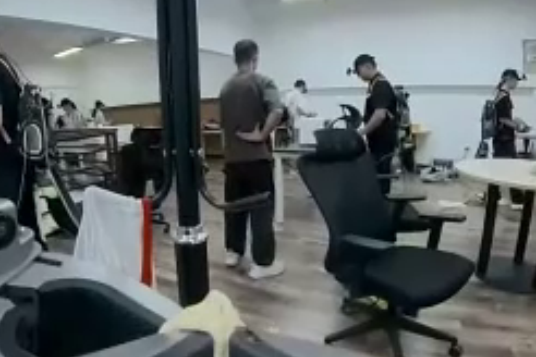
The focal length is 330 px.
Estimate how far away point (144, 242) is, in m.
0.45
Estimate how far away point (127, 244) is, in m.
0.45
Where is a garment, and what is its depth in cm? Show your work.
Position in the image: (249, 94)
Endpoints: (251, 72), (251, 159)
Size in the image = 159 - 72 = 87 px
Physical size: about 54.3 cm
Depth = focal length * physical size / size in the image = 330 * 54.3 / 87 = 206.0 cm
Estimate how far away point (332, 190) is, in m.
1.59
